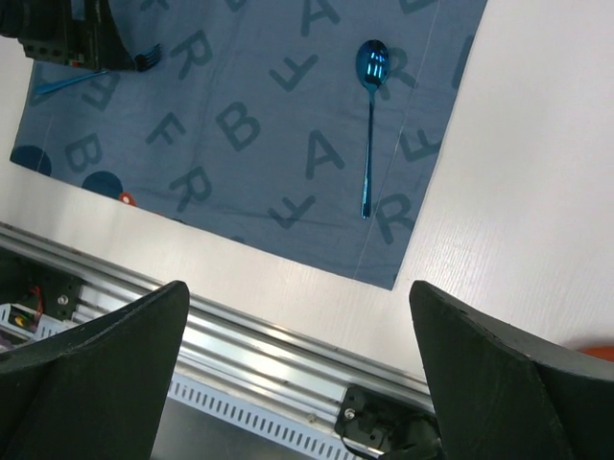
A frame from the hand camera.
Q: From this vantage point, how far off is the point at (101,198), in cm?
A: It's roughly 53.5 cm from the lens.
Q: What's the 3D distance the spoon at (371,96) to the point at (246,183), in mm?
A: roughly 193 mm
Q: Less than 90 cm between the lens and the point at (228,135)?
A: Yes
